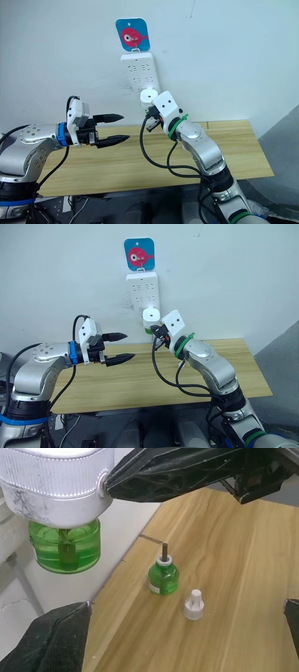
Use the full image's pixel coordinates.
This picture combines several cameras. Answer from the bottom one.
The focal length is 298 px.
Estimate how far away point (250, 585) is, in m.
0.438
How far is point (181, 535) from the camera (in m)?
0.523
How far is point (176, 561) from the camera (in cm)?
47.2
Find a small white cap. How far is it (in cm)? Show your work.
Position in the image: (194, 605)
Endpoints: (184, 604), (204, 604)
Span in the image = 204 − 184 = 20 px
Real span ≈ 2.6 cm
Distance = focal length × real span / span in the image = 298 × 2.6 / 20 = 38.7 cm
